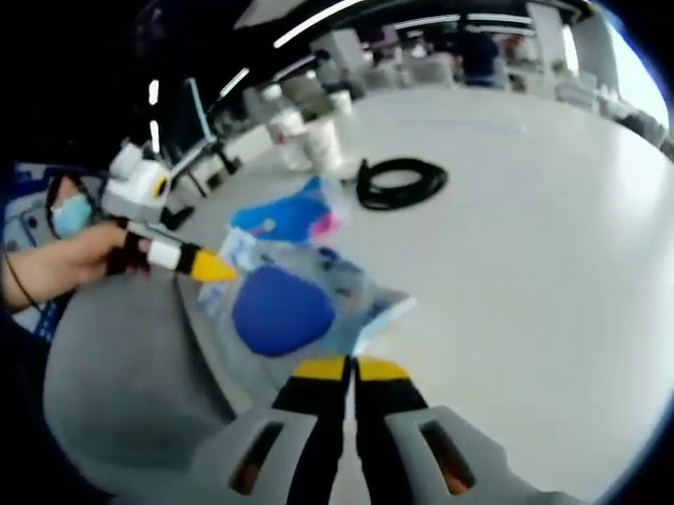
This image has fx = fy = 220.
1. I'm trying to tell which is farther from the camera, the point at 165,187 or the point at 530,238.
A) the point at 530,238
B) the point at 165,187
B)
2. I'm trying to tell which is farther from the camera, the point at 373,199 or the point at 284,295.
A) the point at 373,199
B) the point at 284,295
A)
3. I'm trying to tell which is farther from the camera, the point at 329,87 or the point at 190,253.
A) the point at 329,87
B) the point at 190,253
A)
4. From the viewpoint of this shot, is the point at 252,210 under 11 centimetres away?
A) Yes
B) No
B)
